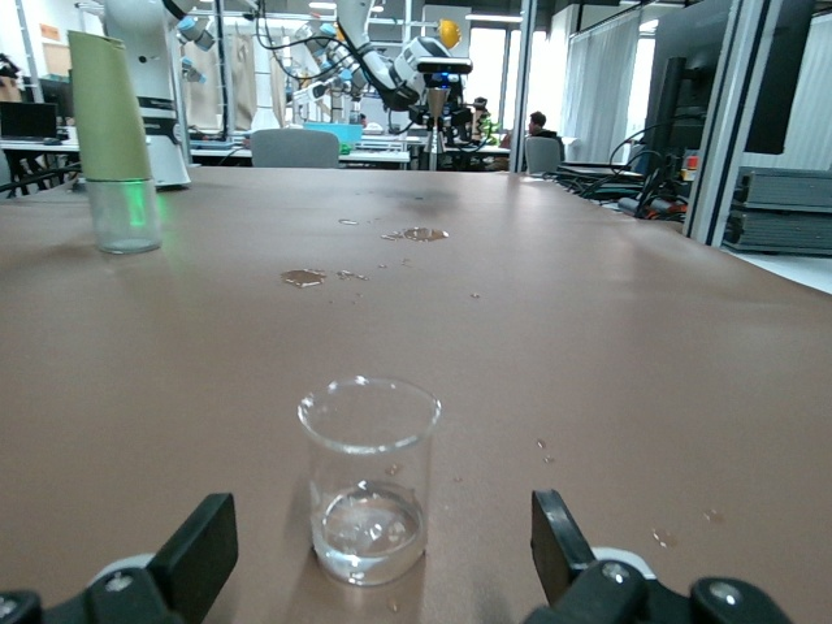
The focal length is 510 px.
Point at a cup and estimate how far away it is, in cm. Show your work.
Location: (368, 425)
Edge pixels: (351, 583), (372, 378)
Span in the image = sqrt((372 - 351)^2 + (583 - 378)^2) = 206 px
Real span ≈ 7.4 cm
Depth = focal length * real span / span in the image = 510 * 7.4 / 206 = 18.3 cm
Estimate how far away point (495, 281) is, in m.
0.54
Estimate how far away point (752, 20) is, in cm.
62.4
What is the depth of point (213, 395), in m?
0.30
